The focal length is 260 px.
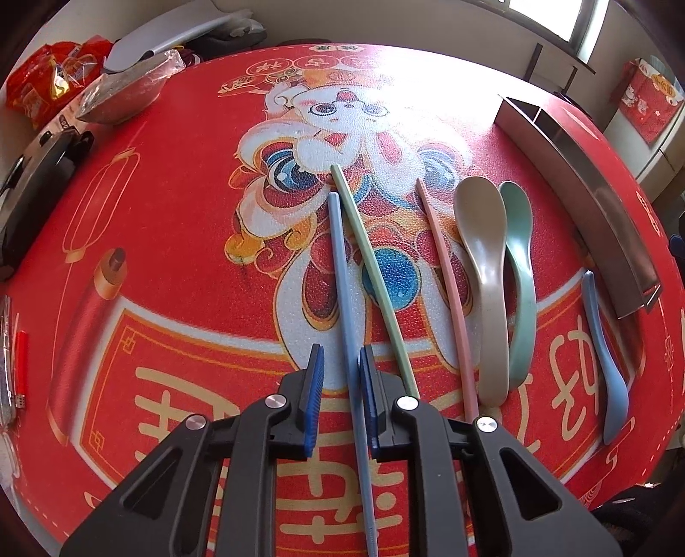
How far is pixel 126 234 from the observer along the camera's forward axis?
160 mm

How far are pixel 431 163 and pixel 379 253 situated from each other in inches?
4.08

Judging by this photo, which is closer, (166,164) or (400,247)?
(400,247)

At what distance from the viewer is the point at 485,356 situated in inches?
4.72

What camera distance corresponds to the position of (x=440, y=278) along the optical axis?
15.0 cm

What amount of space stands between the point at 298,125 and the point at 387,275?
0.17 m

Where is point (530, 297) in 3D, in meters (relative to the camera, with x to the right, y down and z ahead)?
(0.111, 0.007, 0.125)

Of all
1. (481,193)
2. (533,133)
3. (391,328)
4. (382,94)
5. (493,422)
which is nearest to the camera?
(493,422)

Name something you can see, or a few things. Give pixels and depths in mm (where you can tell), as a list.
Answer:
- pink chopstick [445, 274]: 147 mm
- blue chopstick [343, 274]: 146 mm
- green spoon [520, 257]: 141 mm
- green chopstick [373, 274]: 143 mm
- black case [34, 180]
- red lighter [20, 364]

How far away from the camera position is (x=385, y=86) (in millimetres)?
257

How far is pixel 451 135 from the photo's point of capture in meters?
0.21

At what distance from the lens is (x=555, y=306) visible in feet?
0.47

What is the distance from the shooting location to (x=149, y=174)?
0.19 m

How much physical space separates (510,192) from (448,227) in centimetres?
6.1

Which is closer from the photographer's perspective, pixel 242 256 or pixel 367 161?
pixel 242 256

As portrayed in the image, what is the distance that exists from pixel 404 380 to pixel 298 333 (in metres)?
0.06

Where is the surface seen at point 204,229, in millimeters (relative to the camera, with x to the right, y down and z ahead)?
(-92, -38, 161)

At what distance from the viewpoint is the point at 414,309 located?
0.465 feet
